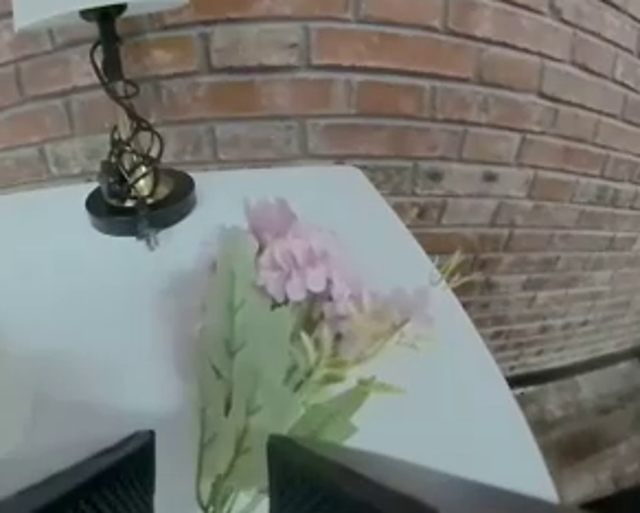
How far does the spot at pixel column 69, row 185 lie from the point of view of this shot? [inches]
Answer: 15.0 inches
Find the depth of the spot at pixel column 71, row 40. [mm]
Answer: 282 millimeters
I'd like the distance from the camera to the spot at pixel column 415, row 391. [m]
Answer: 0.209 meters
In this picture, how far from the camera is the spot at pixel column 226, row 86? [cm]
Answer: 37.5 centimeters
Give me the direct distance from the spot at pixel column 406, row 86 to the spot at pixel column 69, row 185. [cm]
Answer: 48.7 centimeters
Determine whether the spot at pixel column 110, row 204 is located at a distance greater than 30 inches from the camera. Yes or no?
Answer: No
